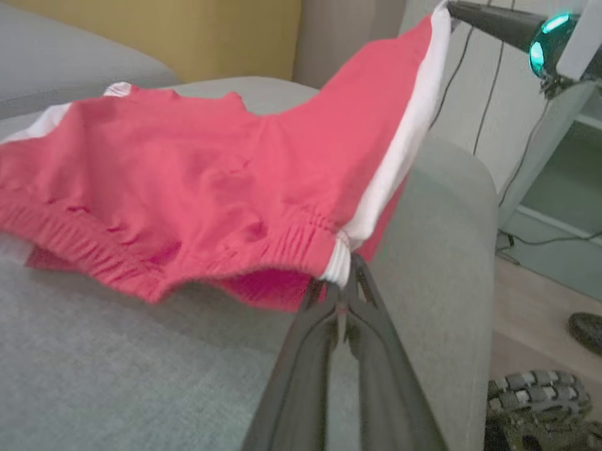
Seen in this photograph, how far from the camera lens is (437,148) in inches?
16.43

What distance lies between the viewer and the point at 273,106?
0.43 metres

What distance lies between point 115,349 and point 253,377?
64 mm

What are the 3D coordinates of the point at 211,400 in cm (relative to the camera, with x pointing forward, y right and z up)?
(13.4, -3.9, -7.6)

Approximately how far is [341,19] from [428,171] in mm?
636

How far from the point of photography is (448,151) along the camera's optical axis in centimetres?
41.7

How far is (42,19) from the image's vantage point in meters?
0.80

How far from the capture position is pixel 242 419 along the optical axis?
0.13 meters

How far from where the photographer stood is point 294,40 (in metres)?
0.87

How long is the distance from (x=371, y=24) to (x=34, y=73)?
0.69 m

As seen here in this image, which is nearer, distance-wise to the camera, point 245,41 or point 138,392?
point 138,392

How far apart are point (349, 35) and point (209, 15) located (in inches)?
13.75

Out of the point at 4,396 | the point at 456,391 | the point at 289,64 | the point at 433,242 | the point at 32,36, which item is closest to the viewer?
the point at 4,396

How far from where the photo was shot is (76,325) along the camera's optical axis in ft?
0.50

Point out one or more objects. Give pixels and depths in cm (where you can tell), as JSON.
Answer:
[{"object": "garment", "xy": [145, 182]}, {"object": "cushion", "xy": [64, 351], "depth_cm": 14.3}]

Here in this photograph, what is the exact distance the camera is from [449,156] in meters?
0.40

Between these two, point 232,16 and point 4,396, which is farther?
point 232,16

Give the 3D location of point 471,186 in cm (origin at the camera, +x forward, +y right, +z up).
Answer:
(34.1, 20.0, 4.6)
